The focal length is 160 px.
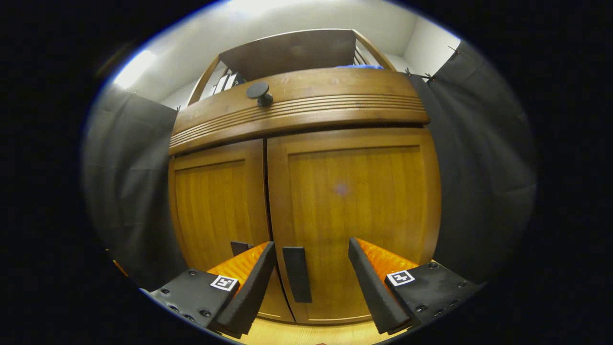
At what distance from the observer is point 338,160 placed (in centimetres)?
20.0

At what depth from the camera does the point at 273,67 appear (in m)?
0.557

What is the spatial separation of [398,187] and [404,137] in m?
0.085

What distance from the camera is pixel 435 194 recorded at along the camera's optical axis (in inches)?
6.74

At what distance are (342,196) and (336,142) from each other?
8.2 cm

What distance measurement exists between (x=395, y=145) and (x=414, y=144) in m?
0.036

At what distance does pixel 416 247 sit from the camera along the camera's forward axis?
17.0 cm

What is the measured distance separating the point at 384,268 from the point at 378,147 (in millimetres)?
171

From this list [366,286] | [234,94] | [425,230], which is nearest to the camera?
[366,286]

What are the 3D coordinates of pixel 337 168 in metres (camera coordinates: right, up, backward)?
(0.040, 0.011, -0.200)

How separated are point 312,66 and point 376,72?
1.837 feet

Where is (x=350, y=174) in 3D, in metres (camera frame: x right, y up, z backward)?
(0.057, 0.002, -0.197)

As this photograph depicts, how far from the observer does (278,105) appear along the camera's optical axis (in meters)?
0.215

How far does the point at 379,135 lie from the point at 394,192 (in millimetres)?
93

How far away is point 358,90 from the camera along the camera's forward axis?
19.9 cm

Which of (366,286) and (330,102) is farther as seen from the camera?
(330,102)

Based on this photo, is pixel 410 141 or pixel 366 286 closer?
pixel 366 286

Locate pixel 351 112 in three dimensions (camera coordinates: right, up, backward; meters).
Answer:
(0.063, 0.104, -0.196)

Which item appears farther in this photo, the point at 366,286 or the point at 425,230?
the point at 425,230

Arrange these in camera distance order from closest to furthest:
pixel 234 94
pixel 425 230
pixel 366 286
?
pixel 366 286, pixel 425 230, pixel 234 94

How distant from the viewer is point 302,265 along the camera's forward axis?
189 millimetres

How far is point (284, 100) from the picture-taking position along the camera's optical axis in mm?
214

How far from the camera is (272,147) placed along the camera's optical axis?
21.5cm
